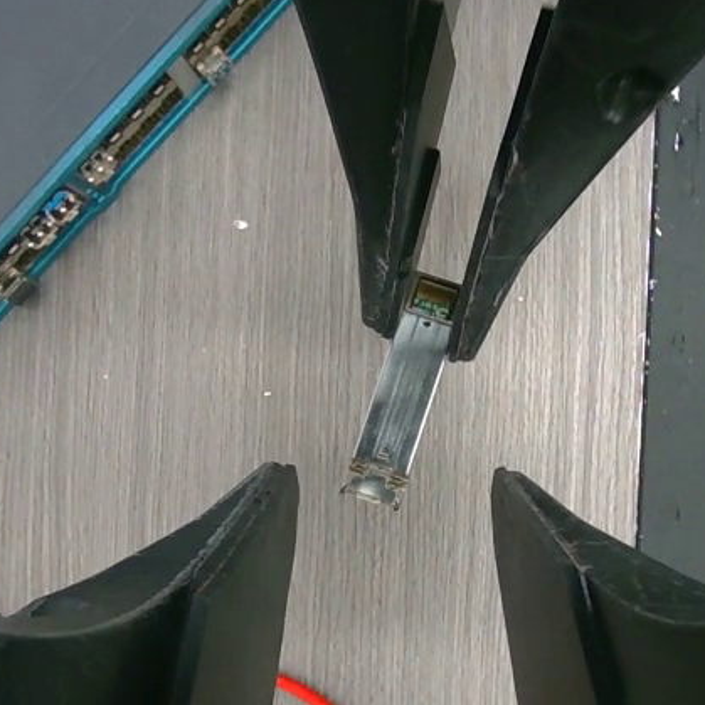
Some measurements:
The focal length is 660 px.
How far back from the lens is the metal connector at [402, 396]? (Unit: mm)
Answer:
156
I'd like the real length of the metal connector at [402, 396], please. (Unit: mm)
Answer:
54
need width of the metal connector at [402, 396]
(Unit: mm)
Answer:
14
